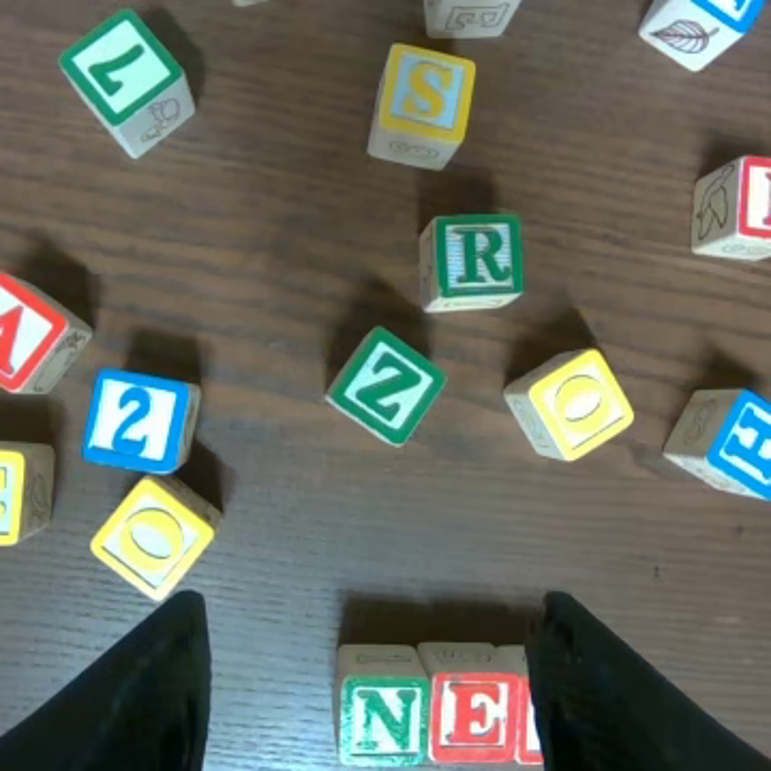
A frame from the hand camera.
[request] If the gripper moved left, as seen from its wrist camera, would that carry it toward the yellow-faced cube at (566, 399)?
[reply] no
[request] Which half of the photo, right or left, would you crop off to get rid of the yellow-faced cube at (566, 399)?
[reply] right
